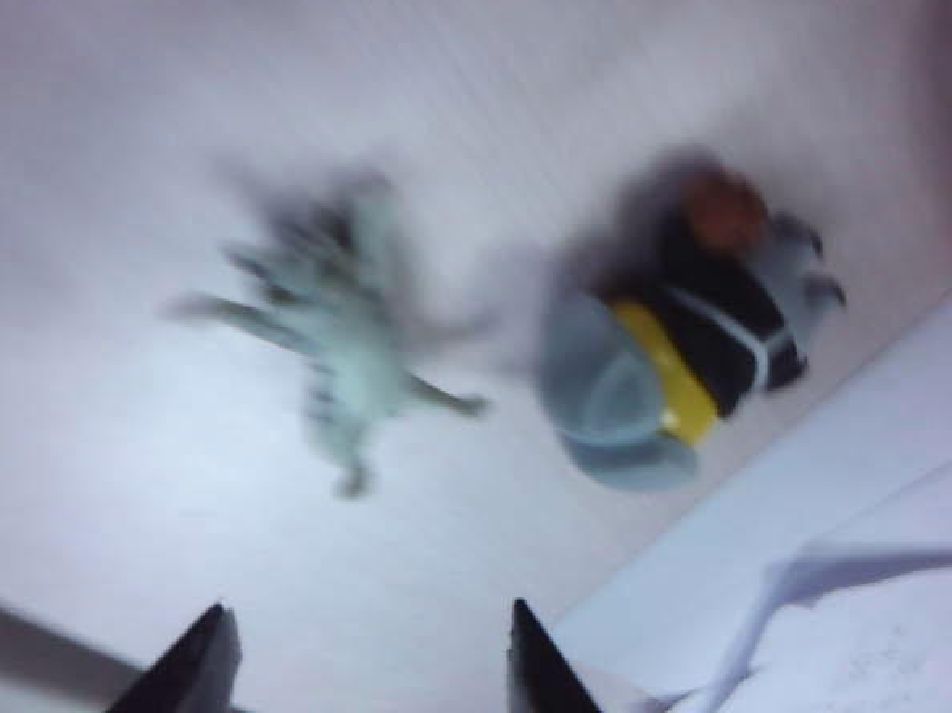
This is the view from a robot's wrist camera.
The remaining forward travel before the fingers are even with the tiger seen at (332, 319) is 1.9 inches.
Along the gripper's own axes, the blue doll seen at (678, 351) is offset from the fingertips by 2.0 inches to the right, 0.3 inches up and 1.9 inches forward.
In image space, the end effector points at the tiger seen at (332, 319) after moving up.
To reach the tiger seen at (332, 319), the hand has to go left.
